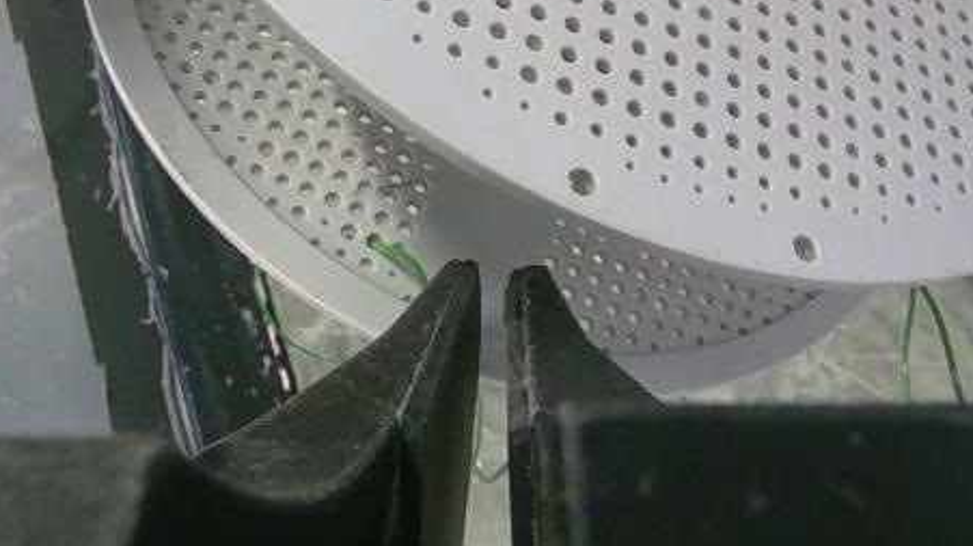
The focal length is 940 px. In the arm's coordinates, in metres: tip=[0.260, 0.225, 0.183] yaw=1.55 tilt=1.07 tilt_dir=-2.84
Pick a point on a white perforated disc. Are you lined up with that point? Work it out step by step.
White perforated disc: at (790, 52)
Spot straight below the gripper: (596, 283)
Gap right in the image ≈ 0.047 m
Gap up in the image ≈ 0.033 m
Image right, in the arm's axes = (cos(yaw), sin(yaw)) = (cos(1.55), sin(1.55)) = (0.021, 1.000)
Image up, in the arm's axes = (-sin(yaw), cos(yaw)) = (-1.000, 0.021)
Move = gap right × image right + gap up × image up = 0.047 × (0.021, 1.000) + 0.033 × (-1.000, 0.021) = (-0.032, 0.048) m
Goal = tip + move = (0.260, 0.225) + (-0.032, 0.048) = (0.228, 0.273) m
Distance to move = √((-0.032)² + 0.048²) = 0.058 m
Lined up (within 0.02 m)? 0.058 ≥ 0.02, so no
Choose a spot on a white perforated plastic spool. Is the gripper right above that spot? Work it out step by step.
White perforated plastic spool: at (300, 171)
Spot straight below the gripper: (596, 283)
Gap right in the image ≈ -0.045 m
Gap up in the image ≈ 0.021 m
Image right, in the arm's axes = (cos(yaw), sin(yaw)) = (cos(1.55), sin(1.55)) = (0.021, 1.000)
Image up, in the arm's axes = (-sin(yaw), cos(yaw)) = (-1.000, 0.021)
Move = gap right × image right + gap up × image up = -0.045 × (0.021, 1.000) + 0.021 × (-1.000, 0.021) = (-0.022, -0.045) m
Goal = tip + move = (0.260, 0.225) + (-0.022, -0.045) = (0.238, 0.180) m
Distance to move = √((-0.022)² + (-0.045)²) = 0.050 m
Lined up (within 0.02 m)? 0.050 ≥ 0.02, so no
